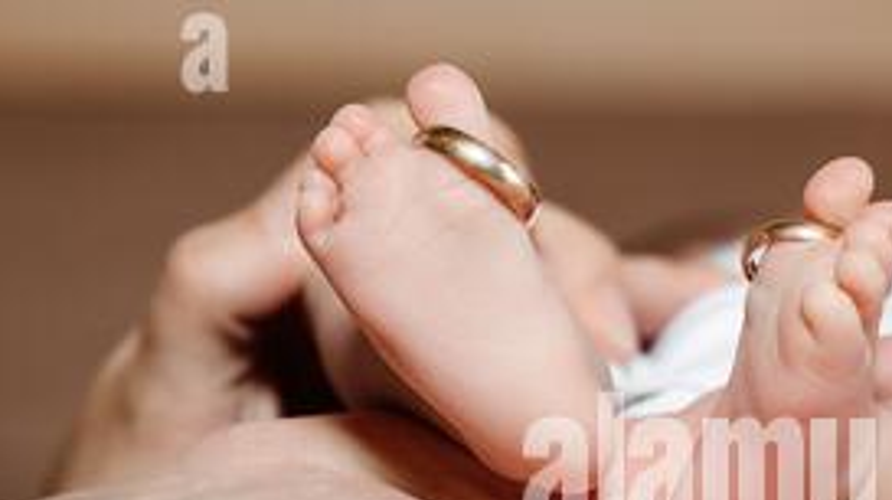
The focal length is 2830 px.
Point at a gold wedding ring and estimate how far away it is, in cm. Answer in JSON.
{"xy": [485, 171], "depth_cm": 43.6}
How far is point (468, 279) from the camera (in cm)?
42.5
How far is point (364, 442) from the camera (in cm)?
45.9
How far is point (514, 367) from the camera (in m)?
0.42
